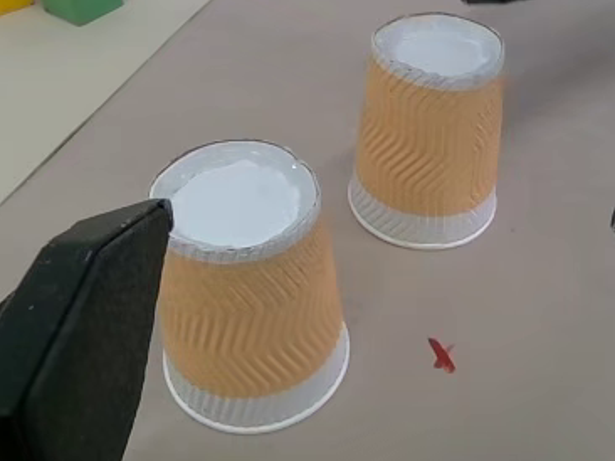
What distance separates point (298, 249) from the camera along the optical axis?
200mm

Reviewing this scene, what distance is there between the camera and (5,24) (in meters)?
0.453

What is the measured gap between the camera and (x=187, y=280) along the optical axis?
200mm

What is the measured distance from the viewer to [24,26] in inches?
17.81

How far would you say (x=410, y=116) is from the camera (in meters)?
0.257

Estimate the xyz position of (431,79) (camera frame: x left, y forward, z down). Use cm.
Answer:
(-4.6, 24.4, -5.6)

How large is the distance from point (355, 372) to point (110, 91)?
9.25 inches

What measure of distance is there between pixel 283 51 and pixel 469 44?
0.617 feet

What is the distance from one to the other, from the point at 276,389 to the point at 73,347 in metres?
0.169

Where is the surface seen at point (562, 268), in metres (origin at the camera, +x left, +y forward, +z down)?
(-0.112, 0.289, 0.017)

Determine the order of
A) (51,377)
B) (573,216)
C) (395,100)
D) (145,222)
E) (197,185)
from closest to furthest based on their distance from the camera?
(51,377)
(145,222)
(197,185)
(395,100)
(573,216)

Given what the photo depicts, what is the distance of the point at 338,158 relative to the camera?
345 millimetres

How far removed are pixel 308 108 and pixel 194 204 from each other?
0.187 metres

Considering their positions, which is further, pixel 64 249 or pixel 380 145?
pixel 380 145

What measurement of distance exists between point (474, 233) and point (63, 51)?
0.289 meters

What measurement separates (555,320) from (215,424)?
14.0cm

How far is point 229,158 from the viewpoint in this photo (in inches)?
8.60

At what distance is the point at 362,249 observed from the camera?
0.988ft

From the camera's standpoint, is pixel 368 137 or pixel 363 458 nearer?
pixel 363 458

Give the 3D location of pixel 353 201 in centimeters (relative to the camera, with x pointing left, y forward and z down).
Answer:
(-2.2, 31.7, -1.4)

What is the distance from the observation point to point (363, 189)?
0.305m

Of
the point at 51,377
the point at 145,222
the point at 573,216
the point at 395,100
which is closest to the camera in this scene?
the point at 51,377

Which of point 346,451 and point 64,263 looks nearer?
point 64,263
